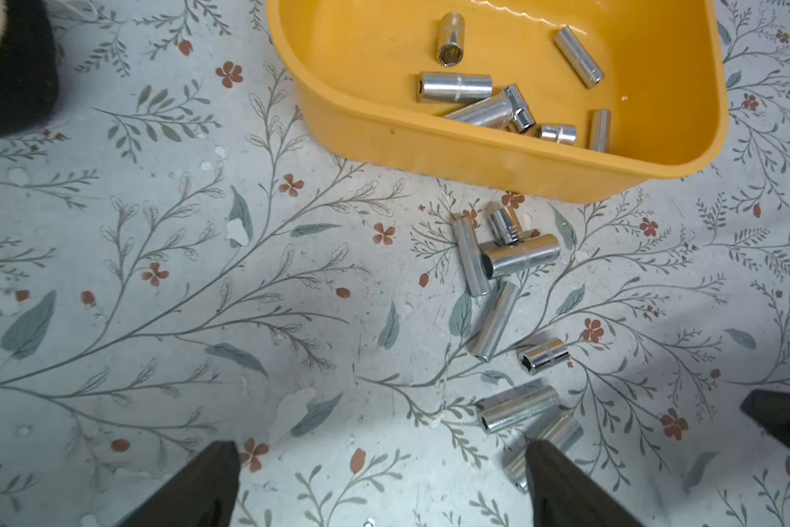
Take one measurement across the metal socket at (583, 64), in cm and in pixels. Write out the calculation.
Actual size: about 4.6 cm
Endpoints: (558, 31), (598, 83)
Size in pixels = sqrt((598 - 558)^2 + (83 - 31)^2) = 66 px
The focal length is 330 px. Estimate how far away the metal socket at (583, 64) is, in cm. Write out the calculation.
Depth = focal length * actual size / size in pixels = 330 * 4.6 / 66 = 23.0 cm
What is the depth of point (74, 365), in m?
0.163
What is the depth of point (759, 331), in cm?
23.1
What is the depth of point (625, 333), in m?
0.214
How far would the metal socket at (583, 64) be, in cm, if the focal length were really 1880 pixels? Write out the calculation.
Depth = focal length * actual size / size in pixels = 1880 * 4.6 / 66 = 131.0 cm
